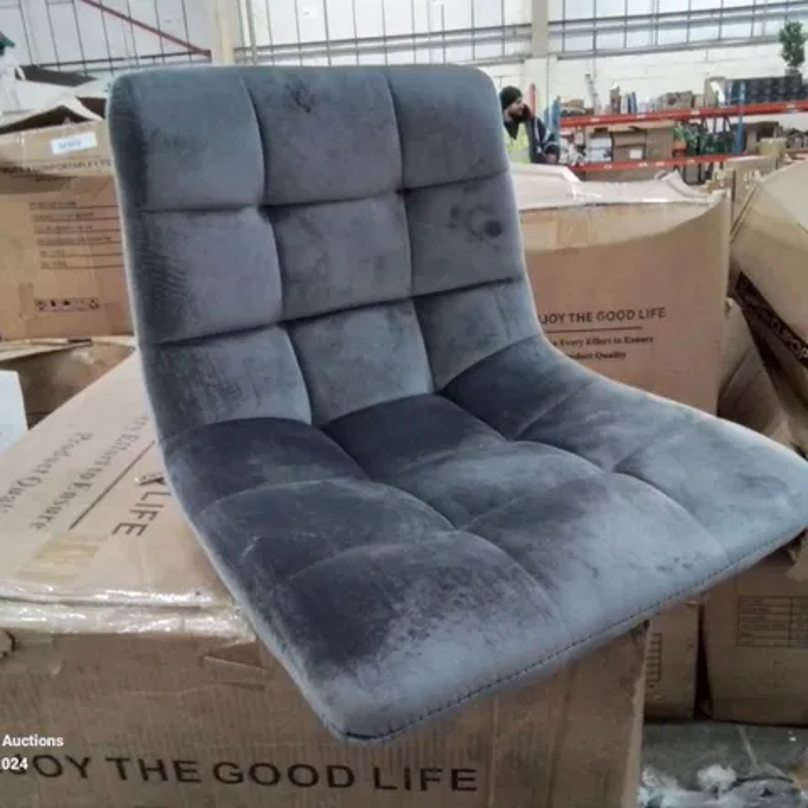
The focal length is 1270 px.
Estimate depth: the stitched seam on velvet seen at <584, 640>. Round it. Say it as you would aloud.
ninety-six centimetres
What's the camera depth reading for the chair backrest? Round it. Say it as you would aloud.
one hundred twenty-two centimetres
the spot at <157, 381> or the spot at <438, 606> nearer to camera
the spot at <438, 606>
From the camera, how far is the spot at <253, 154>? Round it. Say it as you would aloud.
one hundred seventeen centimetres
